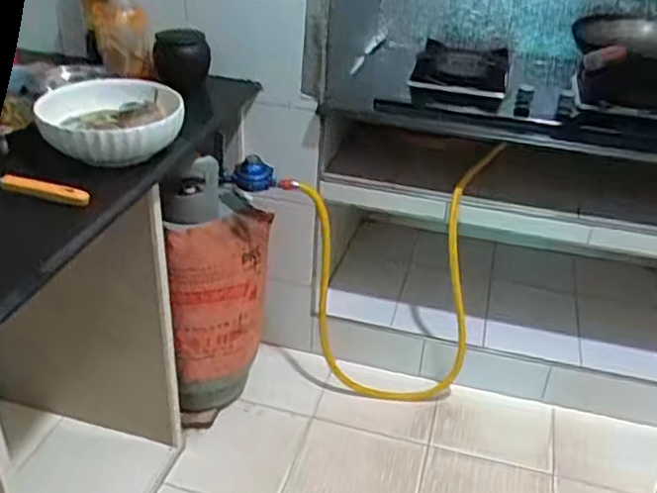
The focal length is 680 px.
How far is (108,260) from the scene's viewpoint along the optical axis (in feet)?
4.598

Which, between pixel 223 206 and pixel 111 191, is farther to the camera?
pixel 223 206

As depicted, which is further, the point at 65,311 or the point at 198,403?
the point at 198,403

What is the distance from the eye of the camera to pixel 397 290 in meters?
2.483

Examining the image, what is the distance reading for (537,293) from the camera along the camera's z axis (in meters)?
2.111

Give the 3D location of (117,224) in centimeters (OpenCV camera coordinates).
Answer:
(-41.5, -4.4, 134.4)

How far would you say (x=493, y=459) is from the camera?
5.224 feet

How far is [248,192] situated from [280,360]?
53.4cm

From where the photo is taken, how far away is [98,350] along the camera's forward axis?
154.7 cm

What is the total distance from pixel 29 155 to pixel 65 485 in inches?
27.26

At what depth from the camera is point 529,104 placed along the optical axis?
1516 millimetres

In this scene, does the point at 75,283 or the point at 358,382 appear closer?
the point at 75,283

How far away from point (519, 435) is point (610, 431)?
21.6 centimetres

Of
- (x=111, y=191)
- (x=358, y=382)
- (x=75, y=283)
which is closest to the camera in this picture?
(x=111, y=191)

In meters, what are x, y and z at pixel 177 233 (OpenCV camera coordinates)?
(-0.305, -0.027, 1.384)

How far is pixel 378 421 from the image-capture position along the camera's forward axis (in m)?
1.705

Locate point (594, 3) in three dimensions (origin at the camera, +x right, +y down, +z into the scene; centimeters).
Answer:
(59.6, -54.5, 153.4)

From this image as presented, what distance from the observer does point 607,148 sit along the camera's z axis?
1.394 m

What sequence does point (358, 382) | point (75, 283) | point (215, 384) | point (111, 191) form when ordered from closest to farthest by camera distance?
1. point (111, 191)
2. point (75, 283)
3. point (215, 384)
4. point (358, 382)

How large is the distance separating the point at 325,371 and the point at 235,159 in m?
0.603

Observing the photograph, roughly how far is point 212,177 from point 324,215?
1.010 feet

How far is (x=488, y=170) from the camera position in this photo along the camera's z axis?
1497 mm

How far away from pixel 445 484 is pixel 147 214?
0.886 meters
